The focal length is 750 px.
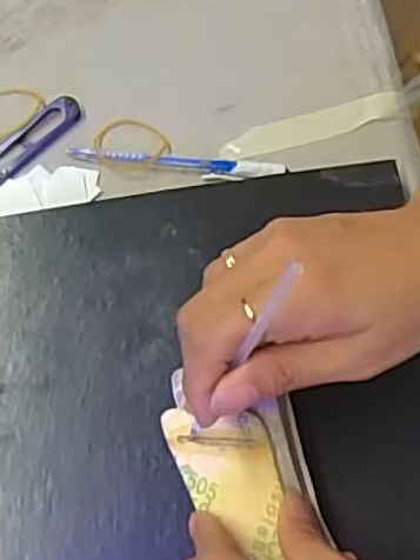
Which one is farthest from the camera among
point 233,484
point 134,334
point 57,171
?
point 57,171

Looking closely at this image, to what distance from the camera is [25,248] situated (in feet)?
1.326

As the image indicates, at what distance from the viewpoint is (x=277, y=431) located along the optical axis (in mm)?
338

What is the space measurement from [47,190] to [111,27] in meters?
0.128

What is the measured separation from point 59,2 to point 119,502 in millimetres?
325

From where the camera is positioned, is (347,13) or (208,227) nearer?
(208,227)

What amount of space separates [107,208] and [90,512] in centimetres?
15.7

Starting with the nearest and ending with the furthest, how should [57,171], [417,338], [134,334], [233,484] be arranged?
[417,338] → [233,484] → [134,334] → [57,171]

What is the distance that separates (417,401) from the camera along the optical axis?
35.8 cm

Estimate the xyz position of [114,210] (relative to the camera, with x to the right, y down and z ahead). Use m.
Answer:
(-0.053, -0.039, 0.412)

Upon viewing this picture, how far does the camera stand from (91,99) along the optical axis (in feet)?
1.498

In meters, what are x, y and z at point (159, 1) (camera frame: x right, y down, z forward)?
(-0.034, -0.188, 0.489)

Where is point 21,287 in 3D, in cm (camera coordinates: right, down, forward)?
(-10.0, 0.4, 39.6)

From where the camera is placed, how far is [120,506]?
35.8cm

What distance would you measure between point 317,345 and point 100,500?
0.142m

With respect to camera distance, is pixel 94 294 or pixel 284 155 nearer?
pixel 94 294

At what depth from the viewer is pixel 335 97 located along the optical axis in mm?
458

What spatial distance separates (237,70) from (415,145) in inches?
4.77

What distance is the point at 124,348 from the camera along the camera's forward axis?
383 mm

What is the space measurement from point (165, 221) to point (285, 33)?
0.166 metres

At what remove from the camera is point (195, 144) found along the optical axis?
0.450 metres

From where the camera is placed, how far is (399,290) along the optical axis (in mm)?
285
